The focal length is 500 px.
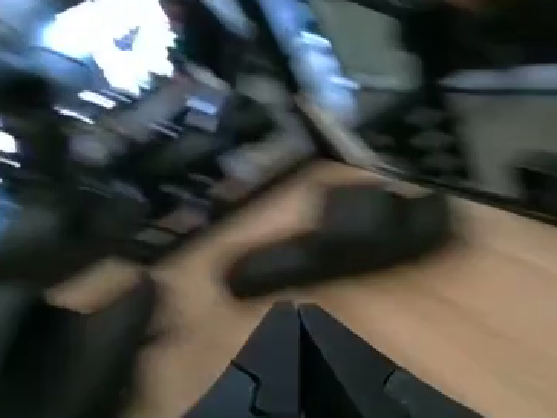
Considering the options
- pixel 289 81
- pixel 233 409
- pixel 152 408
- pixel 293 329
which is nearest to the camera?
pixel 233 409

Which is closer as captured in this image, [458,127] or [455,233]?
[455,233]

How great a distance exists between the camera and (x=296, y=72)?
2.443 feet

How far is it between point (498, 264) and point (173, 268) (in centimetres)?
45.6

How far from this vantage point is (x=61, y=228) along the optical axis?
1.204ft

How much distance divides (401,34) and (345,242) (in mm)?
516

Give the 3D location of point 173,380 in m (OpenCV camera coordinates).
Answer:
(-0.100, 0.162, 0.457)

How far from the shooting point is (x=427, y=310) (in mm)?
382

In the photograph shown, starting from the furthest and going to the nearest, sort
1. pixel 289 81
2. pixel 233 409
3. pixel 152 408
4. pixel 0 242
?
1. pixel 289 81
2. pixel 152 408
3. pixel 0 242
4. pixel 233 409

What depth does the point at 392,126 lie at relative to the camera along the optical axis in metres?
0.834

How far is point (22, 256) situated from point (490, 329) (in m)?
0.332

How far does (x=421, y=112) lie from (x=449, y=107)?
0.047m

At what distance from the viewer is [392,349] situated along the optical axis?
14.21 inches

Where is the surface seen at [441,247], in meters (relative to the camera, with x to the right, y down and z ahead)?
(0.141, 0.034, 0.439)

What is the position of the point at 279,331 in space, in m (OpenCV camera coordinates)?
(0.000, 0.022, 0.087)

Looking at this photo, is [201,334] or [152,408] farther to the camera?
[201,334]

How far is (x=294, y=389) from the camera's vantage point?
0.218ft

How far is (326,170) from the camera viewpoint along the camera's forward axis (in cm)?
77.7

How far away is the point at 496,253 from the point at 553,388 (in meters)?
0.144

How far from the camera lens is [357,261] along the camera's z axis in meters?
0.449

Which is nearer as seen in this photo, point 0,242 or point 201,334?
point 0,242

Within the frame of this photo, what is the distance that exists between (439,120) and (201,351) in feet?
1.883

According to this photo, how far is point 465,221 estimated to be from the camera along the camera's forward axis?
18.40 inches
